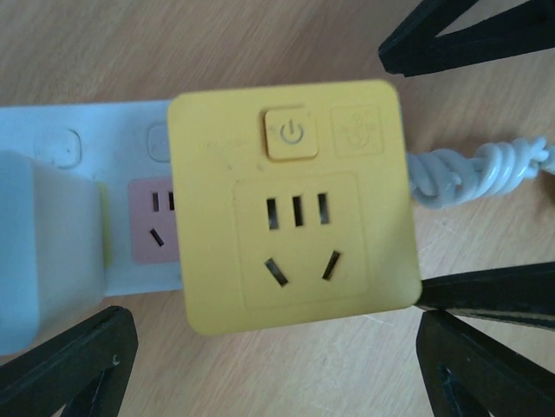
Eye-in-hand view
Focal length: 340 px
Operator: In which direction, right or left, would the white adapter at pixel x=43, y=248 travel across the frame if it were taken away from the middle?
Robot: Left
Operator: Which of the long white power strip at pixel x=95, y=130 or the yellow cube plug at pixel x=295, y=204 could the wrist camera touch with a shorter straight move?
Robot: The yellow cube plug
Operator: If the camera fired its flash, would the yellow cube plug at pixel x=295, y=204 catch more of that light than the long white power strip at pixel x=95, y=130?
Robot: Yes
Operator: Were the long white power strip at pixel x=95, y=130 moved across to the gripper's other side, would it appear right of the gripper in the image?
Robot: Yes
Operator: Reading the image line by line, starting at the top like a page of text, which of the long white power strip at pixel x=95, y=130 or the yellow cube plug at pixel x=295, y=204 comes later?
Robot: The yellow cube plug
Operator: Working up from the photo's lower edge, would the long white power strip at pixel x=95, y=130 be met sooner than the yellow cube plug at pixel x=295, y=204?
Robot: No
